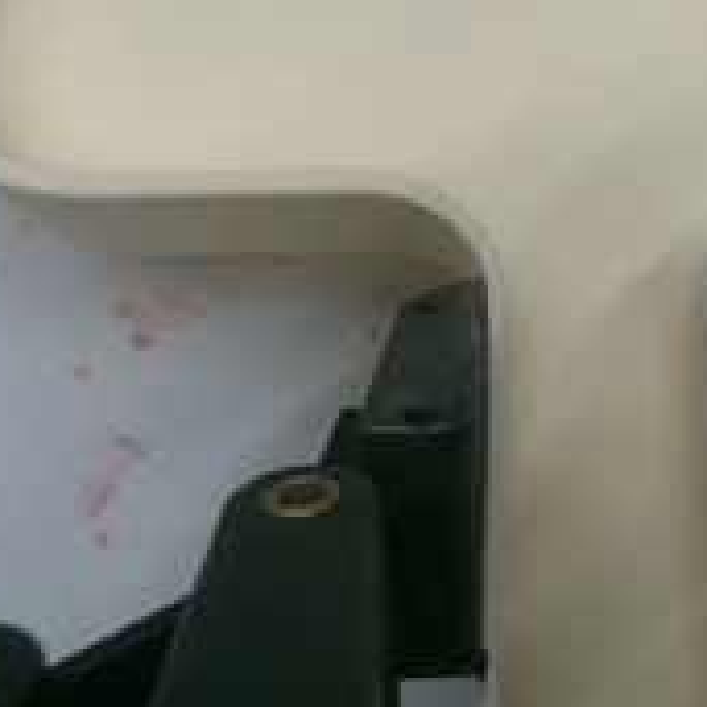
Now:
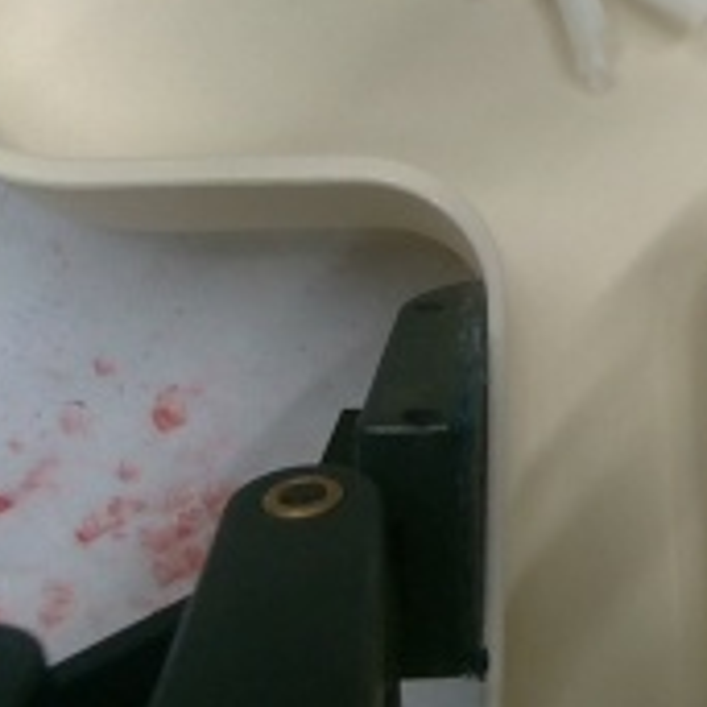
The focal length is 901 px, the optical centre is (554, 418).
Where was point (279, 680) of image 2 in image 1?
on the gripper
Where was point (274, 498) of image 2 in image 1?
on the gripper
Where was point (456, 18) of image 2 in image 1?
out of view
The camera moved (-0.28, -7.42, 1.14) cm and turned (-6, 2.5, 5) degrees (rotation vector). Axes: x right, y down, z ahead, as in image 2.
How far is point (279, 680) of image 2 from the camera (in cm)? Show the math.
Same point in image 1: it moves with the camera, so can't triangulate
Depth by eye ≈ 5.1 cm
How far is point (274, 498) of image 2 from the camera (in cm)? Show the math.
Same point in image 1: it moves with the camera, so can't triangulate
Depth by eye ≈ 6.6 cm
